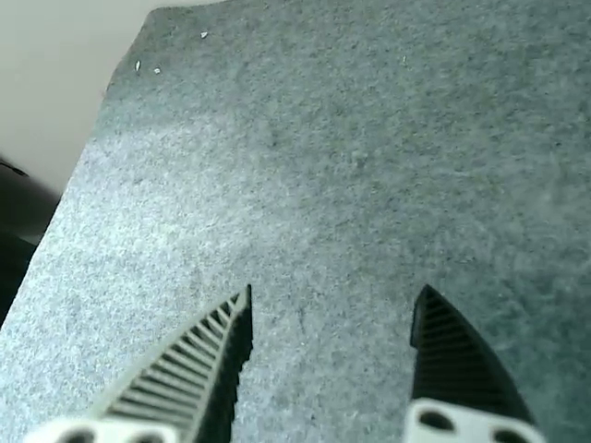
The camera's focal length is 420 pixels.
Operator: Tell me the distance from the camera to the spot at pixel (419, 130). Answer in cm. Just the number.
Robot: 25.7
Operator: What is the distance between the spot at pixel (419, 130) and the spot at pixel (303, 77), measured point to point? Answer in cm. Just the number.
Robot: 11.2
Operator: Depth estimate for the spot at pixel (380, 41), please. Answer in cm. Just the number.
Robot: 30.3
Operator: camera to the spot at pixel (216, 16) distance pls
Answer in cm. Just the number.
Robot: 42.0
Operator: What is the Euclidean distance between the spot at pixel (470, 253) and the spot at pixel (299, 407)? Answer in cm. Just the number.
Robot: 11.9
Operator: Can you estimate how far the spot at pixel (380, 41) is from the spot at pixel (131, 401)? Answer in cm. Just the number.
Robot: 29.3
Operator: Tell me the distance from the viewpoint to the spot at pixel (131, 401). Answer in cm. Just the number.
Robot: 8.0
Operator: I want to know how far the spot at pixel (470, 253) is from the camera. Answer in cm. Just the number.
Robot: 21.4
